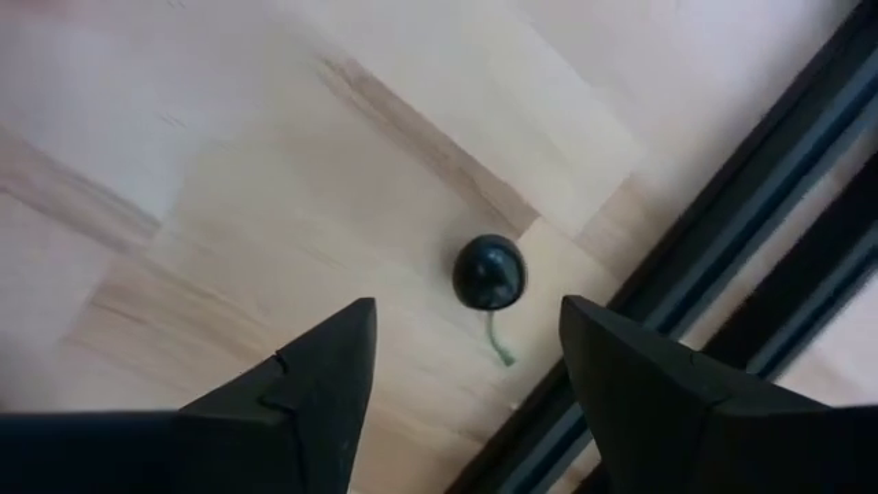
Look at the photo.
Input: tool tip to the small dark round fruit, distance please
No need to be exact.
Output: 4cm
